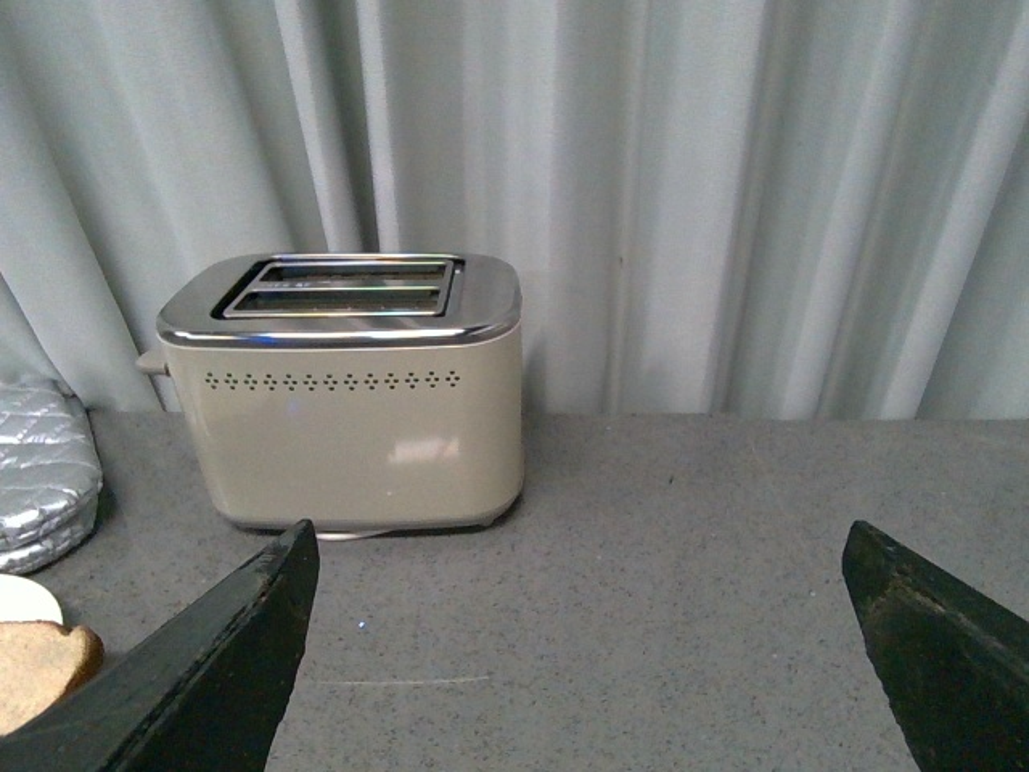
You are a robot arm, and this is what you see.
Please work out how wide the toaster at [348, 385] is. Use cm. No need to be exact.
23 centimeters
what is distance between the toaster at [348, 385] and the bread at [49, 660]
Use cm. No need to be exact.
24 centimeters
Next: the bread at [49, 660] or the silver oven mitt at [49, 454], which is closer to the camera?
The bread
